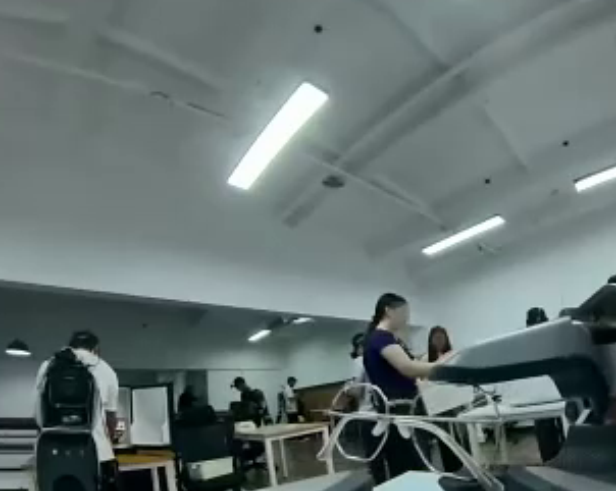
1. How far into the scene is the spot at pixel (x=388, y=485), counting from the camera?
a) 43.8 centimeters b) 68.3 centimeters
b
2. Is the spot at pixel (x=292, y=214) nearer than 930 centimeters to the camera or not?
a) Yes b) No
a
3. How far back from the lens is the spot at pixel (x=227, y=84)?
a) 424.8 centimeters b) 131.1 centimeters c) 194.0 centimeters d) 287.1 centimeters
d
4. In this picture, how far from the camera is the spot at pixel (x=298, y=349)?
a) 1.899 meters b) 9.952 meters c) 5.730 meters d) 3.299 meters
c
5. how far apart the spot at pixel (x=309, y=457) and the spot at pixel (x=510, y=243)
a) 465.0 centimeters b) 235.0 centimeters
a
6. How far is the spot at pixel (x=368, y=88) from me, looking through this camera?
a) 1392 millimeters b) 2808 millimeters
b
